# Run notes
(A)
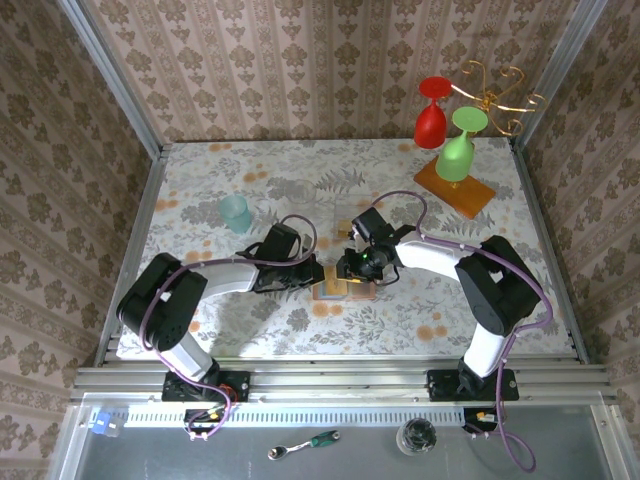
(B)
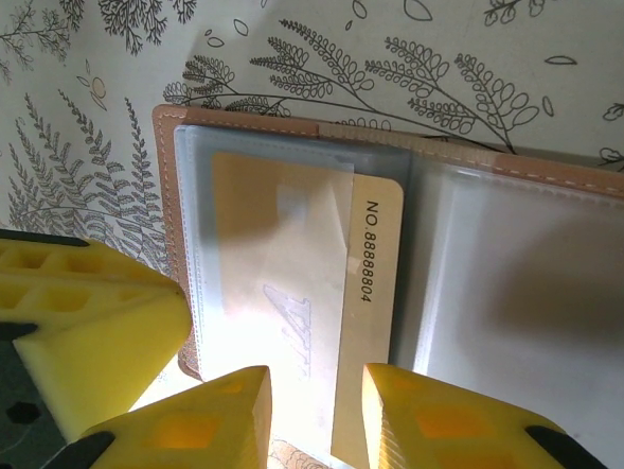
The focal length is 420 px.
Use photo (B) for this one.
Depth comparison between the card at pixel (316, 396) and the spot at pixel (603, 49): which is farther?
The card at pixel (316, 396)
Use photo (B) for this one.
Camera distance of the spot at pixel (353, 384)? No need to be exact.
~0.11 m
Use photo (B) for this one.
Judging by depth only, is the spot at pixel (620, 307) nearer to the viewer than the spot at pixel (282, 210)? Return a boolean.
True
